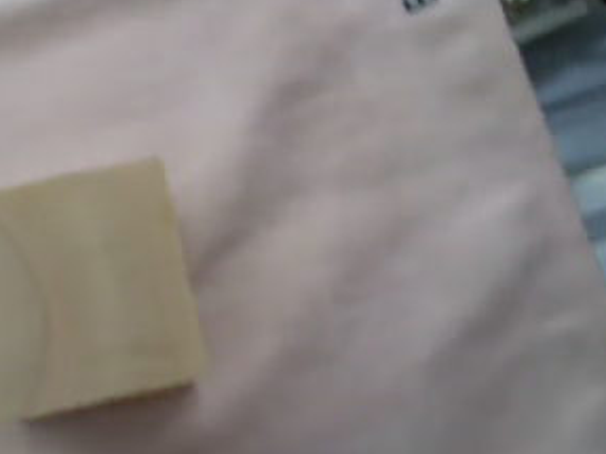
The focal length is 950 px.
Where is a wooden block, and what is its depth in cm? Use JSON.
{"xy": [83, 338], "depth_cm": 24.5}
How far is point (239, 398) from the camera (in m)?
0.305
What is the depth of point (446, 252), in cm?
31.2
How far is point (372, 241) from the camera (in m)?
0.311
